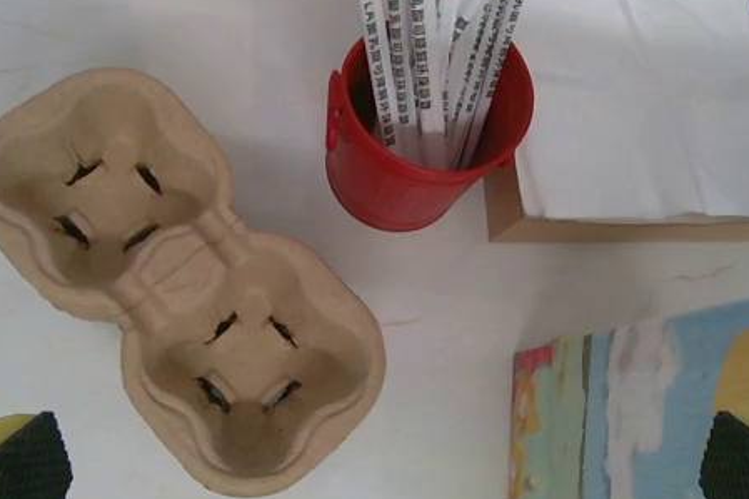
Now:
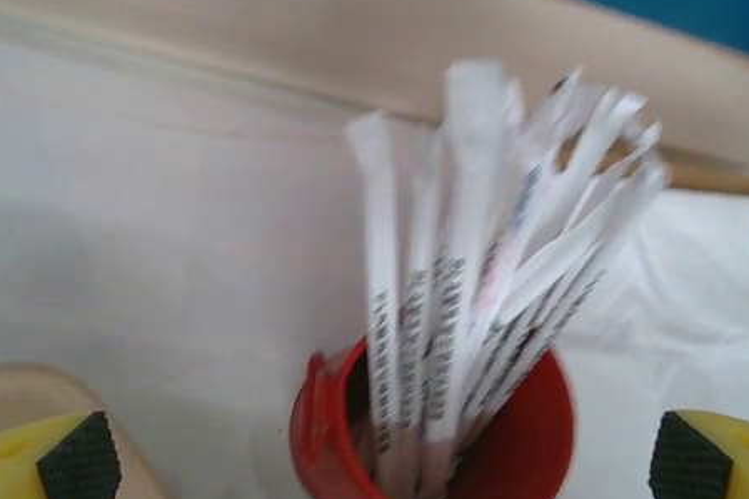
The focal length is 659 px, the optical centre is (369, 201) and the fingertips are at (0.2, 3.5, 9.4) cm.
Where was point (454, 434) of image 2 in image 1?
[444, 128]
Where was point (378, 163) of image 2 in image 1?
out of view
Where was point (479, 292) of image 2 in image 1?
out of view
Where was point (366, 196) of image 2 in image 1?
out of view
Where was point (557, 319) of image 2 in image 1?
[510, 11]
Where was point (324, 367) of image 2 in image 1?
[335, 74]
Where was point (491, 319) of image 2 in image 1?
[455, 12]
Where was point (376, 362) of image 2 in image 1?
[372, 58]
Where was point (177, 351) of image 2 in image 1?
[236, 105]
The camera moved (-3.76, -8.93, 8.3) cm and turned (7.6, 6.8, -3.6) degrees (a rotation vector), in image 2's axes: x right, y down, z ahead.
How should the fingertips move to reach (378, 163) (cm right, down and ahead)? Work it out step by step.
Same point in image 1: out of view, so can't triangulate
Depth by eye ≈ 20.1 cm
Right of the camera = (x − centre x) × depth ÷ focal length = (378 − 369) × 20.1 ÷ 659 = 0.3 cm
Down from the camera = (y − centre y) × depth ÷ focal length = (163 − 201) × 20.1 ÷ 659 = -1.2 cm
From the fingertips = (right, down, depth) − fingertips = (0.3, -1.2, 20.1) − (0.2, 3.5, 9.4) = (0.1, -4.7, 10.7) cm
Would the fingertips close on that exact spot? no
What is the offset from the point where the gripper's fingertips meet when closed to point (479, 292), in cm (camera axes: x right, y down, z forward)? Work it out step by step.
Same point in image 1: out of view, so can't triangulate
Depth by eye ≈ 22.9 cm
Right of the camera = (x − centre x) × depth ÷ focal length = (479 − 369) × 22.9 ÷ 659 = 3.8 cm
Down from the camera = (y − centre y) × depth ÷ focal length = (292 − 201) × 22.9 ÷ 659 = 3.2 cm
From the fingertips = (right, down, depth) − fingertips = (3.8, 3.2, 22.9) − (0.2, 3.5, 9.4) = (3.6, -0.3, 13.5) cm
Would the fingertips close on that exact spot? no
